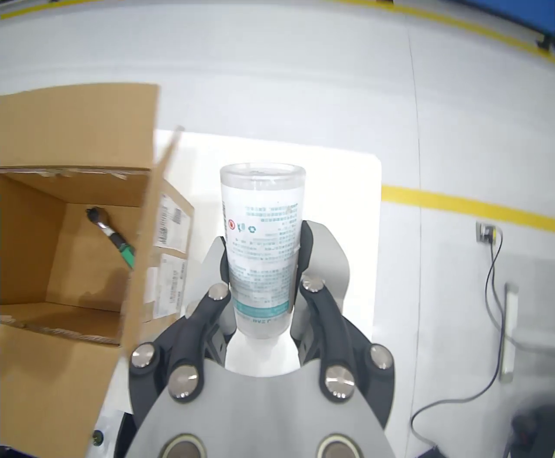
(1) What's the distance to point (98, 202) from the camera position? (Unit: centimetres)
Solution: 43.4
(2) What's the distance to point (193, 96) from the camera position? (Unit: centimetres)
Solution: 128.1
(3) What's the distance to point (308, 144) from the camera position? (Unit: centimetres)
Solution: 118.6
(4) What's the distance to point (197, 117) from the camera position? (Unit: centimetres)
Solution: 124.4
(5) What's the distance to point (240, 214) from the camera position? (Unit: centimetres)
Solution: 9.3
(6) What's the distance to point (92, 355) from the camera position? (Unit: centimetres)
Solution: 23.1
